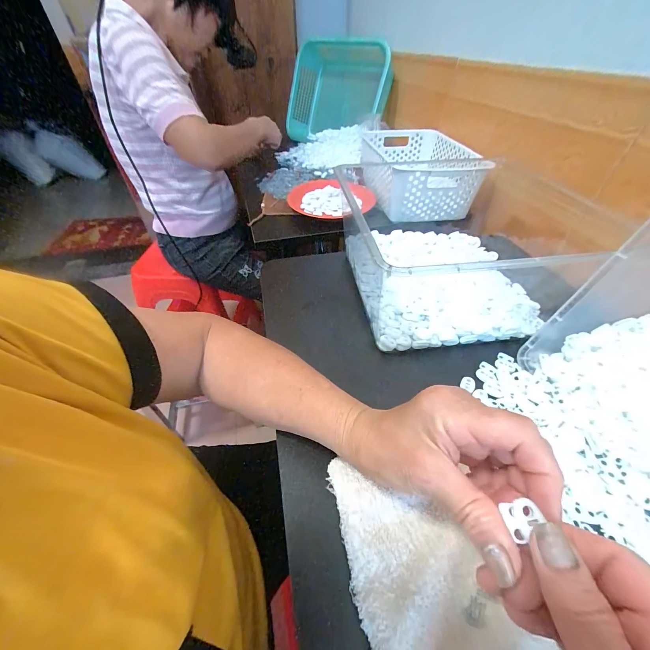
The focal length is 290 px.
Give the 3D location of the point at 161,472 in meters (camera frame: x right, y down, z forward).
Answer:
(-0.131, 0.118, 0.228)

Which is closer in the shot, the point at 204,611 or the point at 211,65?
the point at 204,611

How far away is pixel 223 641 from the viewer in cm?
21.5

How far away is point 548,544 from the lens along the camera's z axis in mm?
140

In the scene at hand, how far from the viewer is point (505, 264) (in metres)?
0.257

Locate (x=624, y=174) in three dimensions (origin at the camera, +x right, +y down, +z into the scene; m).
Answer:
(0.400, -0.201, 0.382)

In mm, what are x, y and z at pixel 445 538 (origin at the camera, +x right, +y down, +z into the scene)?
(91, 162, 216)

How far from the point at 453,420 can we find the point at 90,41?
0.876 meters

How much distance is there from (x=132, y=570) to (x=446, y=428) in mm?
211

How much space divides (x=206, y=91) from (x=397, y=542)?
3.454ft

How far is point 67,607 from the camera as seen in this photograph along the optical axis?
14.6 centimetres

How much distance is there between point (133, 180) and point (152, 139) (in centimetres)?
15.6

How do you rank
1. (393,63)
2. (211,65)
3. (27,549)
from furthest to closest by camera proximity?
(393,63) → (211,65) → (27,549)

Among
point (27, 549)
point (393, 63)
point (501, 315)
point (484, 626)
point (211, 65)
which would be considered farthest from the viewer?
point (393, 63)

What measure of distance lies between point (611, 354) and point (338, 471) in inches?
12.34

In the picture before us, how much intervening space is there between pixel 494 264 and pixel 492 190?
1.407 feet

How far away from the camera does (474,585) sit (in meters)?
0.203

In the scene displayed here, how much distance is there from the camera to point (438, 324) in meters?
0.375

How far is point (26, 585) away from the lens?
0.451 feet

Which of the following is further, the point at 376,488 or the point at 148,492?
the point at 376,488

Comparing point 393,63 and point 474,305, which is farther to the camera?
point 393,63

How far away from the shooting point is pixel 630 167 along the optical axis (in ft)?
1.227

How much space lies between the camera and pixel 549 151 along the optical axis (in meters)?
0.483
